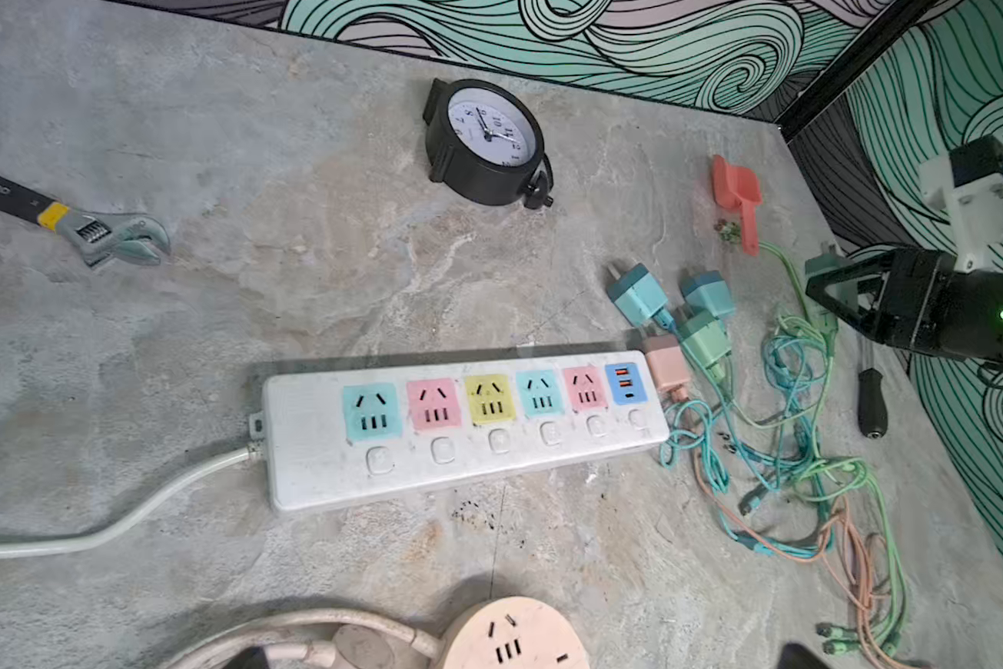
Operator: Sorting the black clock and the white power strip by pixel row counted from the top, smallest first, which ends up first in the list: the black clock or the white power strip?
1) the black clock
2) the white power strip
Robot: 1
Operator: Treating the picture as a map oriented with north at the top, which is further south: the white power strip or the black clock?
1) the black clock
2) the white power strip
Robot: 2
